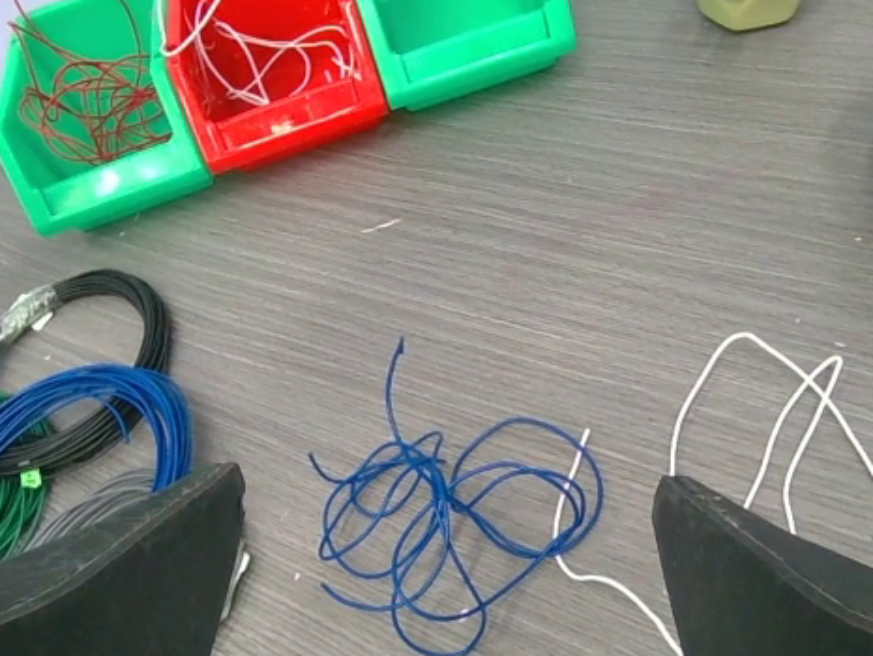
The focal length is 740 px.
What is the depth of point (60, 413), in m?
0.408
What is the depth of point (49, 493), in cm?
38.8
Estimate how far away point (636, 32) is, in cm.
47.6
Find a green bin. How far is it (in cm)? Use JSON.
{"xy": [437, 12], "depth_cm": 53.7}
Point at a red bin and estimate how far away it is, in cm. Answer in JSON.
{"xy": [281, 105], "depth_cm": 44.9}
